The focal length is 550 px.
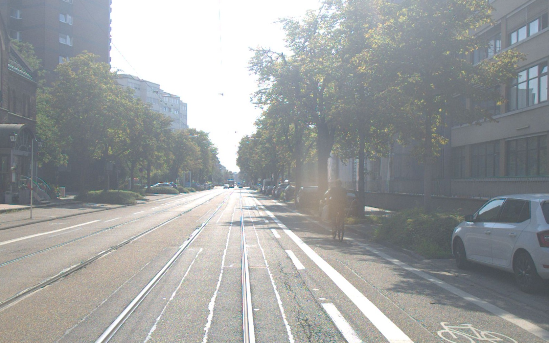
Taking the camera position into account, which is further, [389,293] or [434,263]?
[434,263]

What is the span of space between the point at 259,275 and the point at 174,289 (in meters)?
1.72

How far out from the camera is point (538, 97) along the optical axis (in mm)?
34185

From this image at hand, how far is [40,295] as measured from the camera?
7.28 metres

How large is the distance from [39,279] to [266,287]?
11.7 ft

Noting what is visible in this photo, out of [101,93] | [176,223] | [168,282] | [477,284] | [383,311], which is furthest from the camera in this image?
[101,93]

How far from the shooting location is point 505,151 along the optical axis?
38.0 metres

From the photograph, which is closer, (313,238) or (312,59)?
(313,238)

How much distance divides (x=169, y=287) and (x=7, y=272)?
10.7 ft

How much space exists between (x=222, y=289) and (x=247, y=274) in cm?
153

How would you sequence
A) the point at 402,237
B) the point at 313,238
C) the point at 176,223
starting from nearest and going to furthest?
the point at 402,237 < the point at 313,238 < the point at 176,223

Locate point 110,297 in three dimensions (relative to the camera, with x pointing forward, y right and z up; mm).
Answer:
(7303, -2218, -1616)

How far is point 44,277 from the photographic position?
342 inches

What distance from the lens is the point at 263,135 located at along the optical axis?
66.9 m

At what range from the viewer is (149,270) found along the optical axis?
949 centimetres

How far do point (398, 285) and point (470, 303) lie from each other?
1300 millimetres

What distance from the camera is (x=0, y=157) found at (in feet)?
107

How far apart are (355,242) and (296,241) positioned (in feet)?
5.73

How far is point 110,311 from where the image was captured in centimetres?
636

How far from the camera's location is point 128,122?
4111 centimetres

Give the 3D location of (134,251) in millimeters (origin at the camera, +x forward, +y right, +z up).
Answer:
(12026, -3101, -1698)

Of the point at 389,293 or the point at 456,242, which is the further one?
the point at 456,242

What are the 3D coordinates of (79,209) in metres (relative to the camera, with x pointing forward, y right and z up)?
(31.15, -11.23, -2.08)
